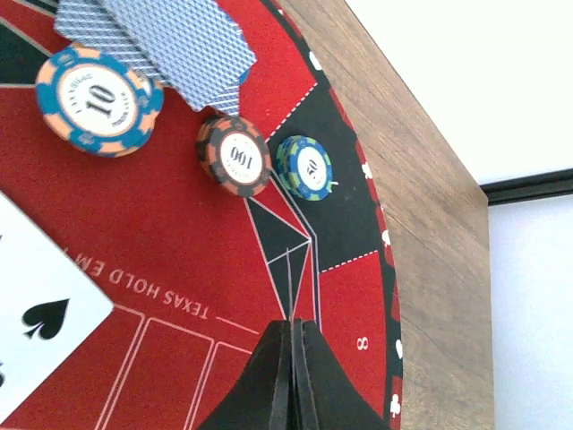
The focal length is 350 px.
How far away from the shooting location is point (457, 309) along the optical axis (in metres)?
0.391

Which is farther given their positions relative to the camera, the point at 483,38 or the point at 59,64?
the point at 483,38

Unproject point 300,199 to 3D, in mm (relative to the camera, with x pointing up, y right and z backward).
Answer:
(10, 10, -226)

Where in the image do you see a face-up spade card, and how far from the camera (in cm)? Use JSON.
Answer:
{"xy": [40, 327], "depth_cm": 11.6}

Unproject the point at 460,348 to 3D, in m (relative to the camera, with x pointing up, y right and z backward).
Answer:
(-0.148, 0.194, -0.382)

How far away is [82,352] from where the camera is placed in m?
0.126

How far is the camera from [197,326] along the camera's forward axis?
0.526 ft

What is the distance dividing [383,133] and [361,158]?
0.059 m

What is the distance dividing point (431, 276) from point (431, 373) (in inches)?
3.63

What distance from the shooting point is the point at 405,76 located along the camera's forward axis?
1.362 ft

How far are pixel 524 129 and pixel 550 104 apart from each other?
48 mm

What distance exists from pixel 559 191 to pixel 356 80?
1.362ft

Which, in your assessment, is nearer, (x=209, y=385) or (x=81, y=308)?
(x=81, y=308)

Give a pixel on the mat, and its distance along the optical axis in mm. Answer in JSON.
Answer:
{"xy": [179, 260], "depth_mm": 159}

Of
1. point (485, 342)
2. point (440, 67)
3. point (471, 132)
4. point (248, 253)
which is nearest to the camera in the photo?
point (248, 253)

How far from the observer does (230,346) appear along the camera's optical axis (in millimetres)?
172

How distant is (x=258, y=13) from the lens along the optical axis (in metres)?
0.224

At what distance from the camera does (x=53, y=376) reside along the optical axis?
0.119m

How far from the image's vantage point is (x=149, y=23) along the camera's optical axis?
0.517 ft
